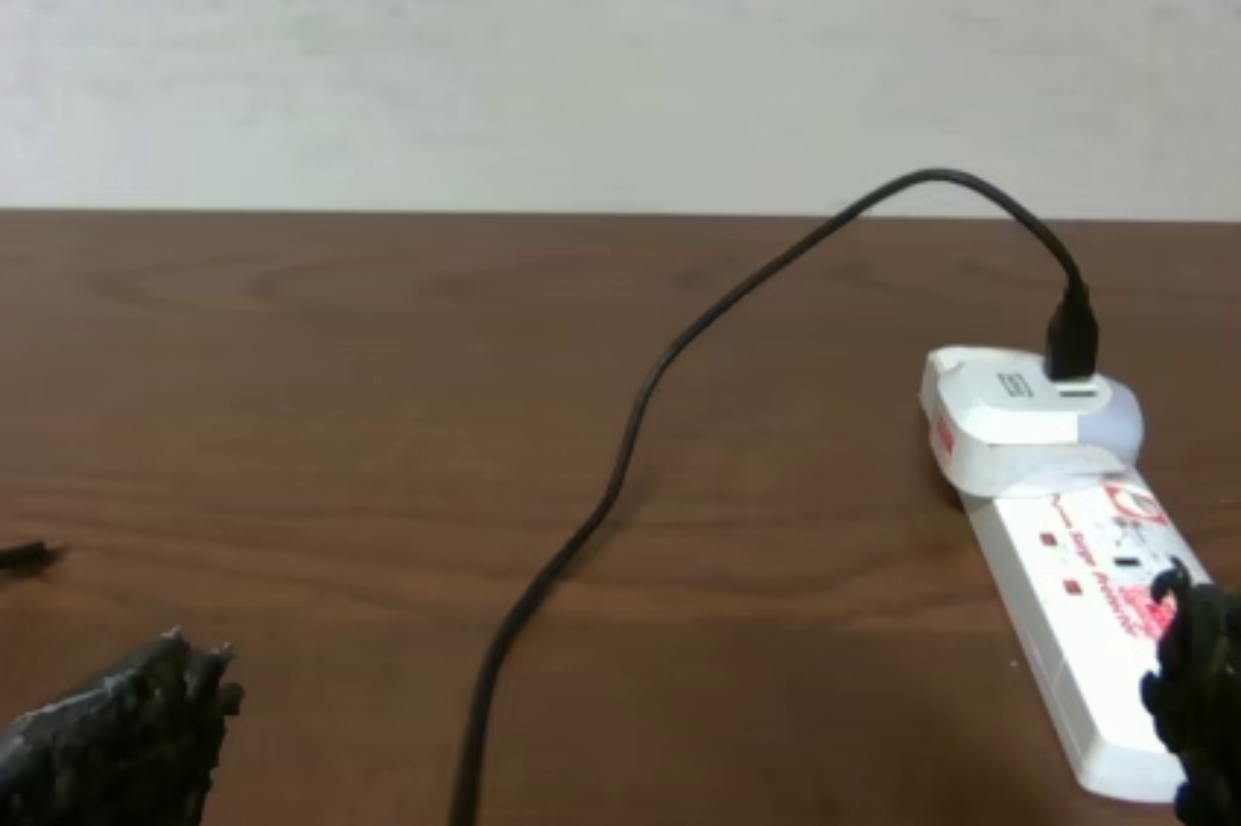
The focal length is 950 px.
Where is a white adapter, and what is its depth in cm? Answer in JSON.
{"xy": [1035, 439], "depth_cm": 32.4}
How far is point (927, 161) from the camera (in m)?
0.593
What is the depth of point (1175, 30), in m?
0.549
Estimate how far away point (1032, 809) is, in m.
0.261
